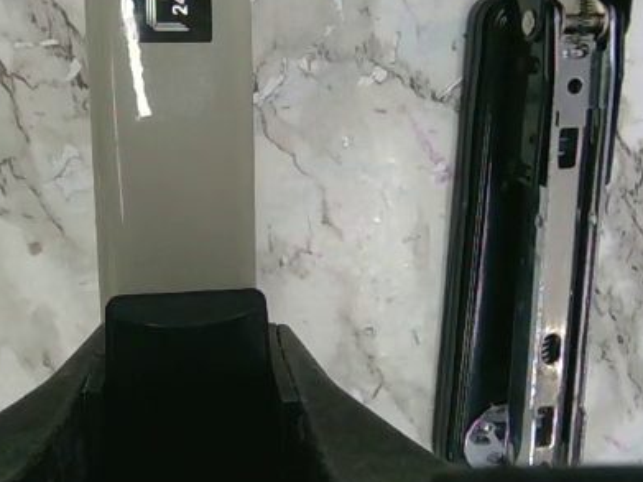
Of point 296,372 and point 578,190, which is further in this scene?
point 578,190

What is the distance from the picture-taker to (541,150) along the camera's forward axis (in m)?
0.193

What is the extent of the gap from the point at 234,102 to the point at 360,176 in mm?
98

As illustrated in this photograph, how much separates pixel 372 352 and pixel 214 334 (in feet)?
0.410

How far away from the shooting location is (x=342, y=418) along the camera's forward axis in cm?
9.2

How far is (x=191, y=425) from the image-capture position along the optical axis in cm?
10.3

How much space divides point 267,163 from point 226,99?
0.090 meters

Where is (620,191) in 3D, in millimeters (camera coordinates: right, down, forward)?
(89, -15, 229)

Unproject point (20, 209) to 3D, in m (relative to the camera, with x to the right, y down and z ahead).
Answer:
(-0.089, -0.009, 0.202)

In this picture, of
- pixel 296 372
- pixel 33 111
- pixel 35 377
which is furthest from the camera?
pixel 35 377

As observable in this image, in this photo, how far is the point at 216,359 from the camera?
4.34 inches

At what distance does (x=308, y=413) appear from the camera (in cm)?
9.4

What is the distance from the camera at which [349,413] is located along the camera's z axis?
94 millimetres

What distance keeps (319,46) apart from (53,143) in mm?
81

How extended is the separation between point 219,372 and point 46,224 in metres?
0.119

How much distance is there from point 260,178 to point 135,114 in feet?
0.318

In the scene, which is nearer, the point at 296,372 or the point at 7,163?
the point at 296,372

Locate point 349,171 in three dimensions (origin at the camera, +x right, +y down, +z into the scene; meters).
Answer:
(0.007, -0.020, 0.214)

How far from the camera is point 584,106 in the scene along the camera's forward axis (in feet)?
0.626

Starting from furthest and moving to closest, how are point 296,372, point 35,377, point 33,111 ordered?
point 35,377
point 33,111
point 296,372

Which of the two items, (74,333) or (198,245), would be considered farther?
(74,333)

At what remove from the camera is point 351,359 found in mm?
230

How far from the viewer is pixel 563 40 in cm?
18.6
